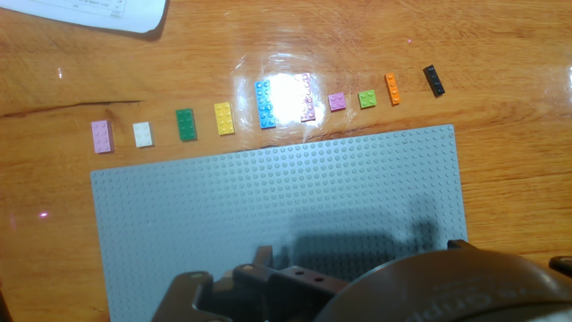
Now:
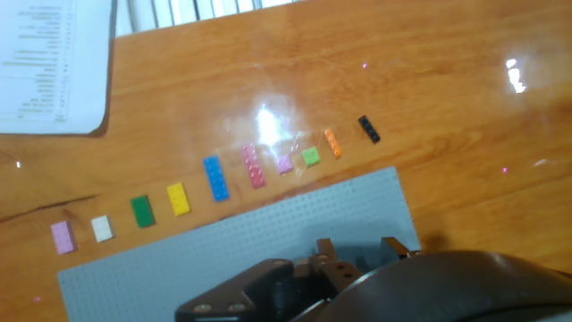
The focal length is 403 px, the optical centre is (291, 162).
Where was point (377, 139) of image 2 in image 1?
[441, 93]
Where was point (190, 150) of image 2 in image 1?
[243, 71]
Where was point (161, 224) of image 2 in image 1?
[202, 140]
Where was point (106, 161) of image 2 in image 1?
[156, 67]
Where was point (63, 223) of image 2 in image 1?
[104, 122]
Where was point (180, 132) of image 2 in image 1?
[236, 51]
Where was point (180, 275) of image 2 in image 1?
[213, 195]
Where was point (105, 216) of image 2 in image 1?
[147, 123]
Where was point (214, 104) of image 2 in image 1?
[276, 27]
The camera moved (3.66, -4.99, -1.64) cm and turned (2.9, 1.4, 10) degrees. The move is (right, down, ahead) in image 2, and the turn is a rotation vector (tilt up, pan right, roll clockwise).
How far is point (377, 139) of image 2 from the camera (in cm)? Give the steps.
Same point in image 1: (441, 93)
Lens distortion: small
Without the rotation = (441, 93) rotated by (-2.9, -1.4, -10) degrees = (416, 91)
Parallax in y = 91 - 139 = -48 px
Pixels from centre = 91 - 162 = -71 px
Depth = (focal length * move down - pixels from centre * move ahead) / parallax = (403 * (-4.99) - (-71) * (-1.64)) / (-48) = (-2010.97 - 116.44) / (-48) = -2127.41 / (-48) = 44.3 cm
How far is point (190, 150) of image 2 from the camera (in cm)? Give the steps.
Same point in image 1: (243, 71)
Lens distortion: small
Without the rotation = (243, 71) rotated by (-2.9, -1.4, -10) degrees = (220, 102)
Parallax in y = 102 - 150 = -48 px
Pixels from centre = 102 - 162 = -60 px
Depth = (focal length * move down - pixels from centre * move ahead) / parallax = (403 * (-4.99) - (-60) * (-1.64)) / (-48) = (-2010.97 - 98.4) / (-48) = -2109.37 / (-48) = 43.9 cm
